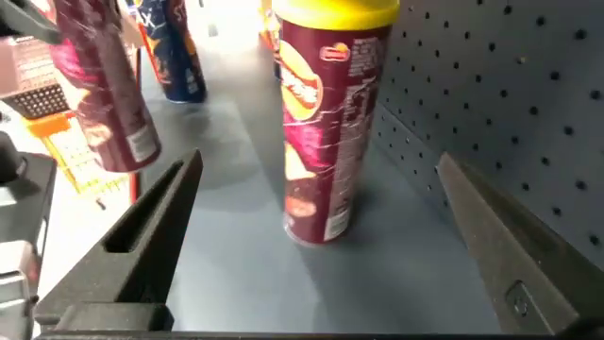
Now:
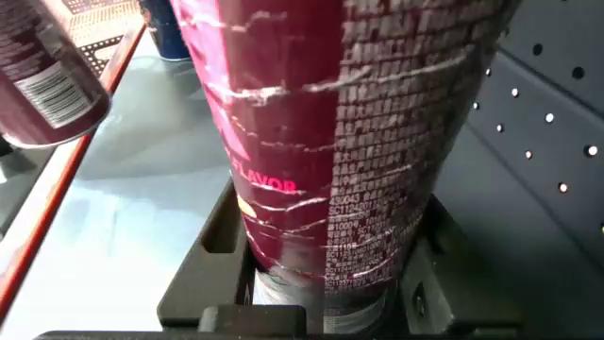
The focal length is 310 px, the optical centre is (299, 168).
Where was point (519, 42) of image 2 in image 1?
[393, 106]
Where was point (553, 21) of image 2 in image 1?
[403, 99]
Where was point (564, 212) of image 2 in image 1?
[417, 183]
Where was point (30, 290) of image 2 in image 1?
hidden
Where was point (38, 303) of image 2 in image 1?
hidden
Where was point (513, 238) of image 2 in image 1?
[399, 198]
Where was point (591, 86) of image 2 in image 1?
[418, 128]
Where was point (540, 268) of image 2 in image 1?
[410, 209]
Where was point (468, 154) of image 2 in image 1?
[377, 160]
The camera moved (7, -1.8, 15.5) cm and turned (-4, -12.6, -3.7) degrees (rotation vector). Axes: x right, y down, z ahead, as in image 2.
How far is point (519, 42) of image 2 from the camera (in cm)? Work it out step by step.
In image 1: (393, 106)
Lens distortion: small
With the camera's turn undone = (393, 106) rotated by (4, 12.6, 3.7) degrees = (482, 85)
Parallax in y = 85 - 42 = 43 px
Pixels from centre = 85 - 168 = -83 px
Depth = (focal length · move down - pixels from centre · move ahead) / parallax = (310 · (-1.8) - (-83) · 15.5) / 43 = (-558 - (-1286.5)) / 43 = 728.5 / 43 = 16.9 cm
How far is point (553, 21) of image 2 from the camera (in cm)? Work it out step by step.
In image 1: (403, 99)
Lens distortion: small
With the camera's turn undone = (403, 99) rotated by (4, 12.6, 3.7) degrees = (495, 77)
Parallax in x = 495 - 553 = -58 px
Pixels from centre = 495 - 299 = 196 px
Depth = (focal length · move right - pixels from centre · move ahead) / parallax = (310 · 7 - 196 · 15.5) / (-58) = (2170 - 3038) / (-58) = -868 / (-58) = 15.0 cm
